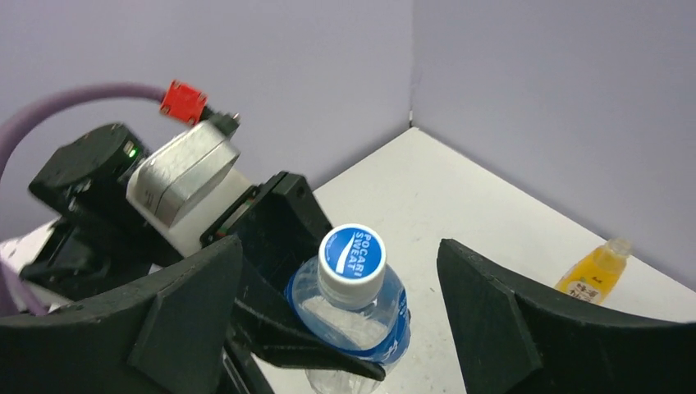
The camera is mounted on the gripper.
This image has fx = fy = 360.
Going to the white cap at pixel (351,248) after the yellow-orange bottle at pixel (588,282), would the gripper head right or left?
left
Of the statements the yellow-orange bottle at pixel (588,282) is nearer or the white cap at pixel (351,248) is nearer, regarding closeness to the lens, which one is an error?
the yellow-orange bottle is nearer
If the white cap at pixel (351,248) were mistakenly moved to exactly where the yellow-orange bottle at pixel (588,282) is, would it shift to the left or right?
right
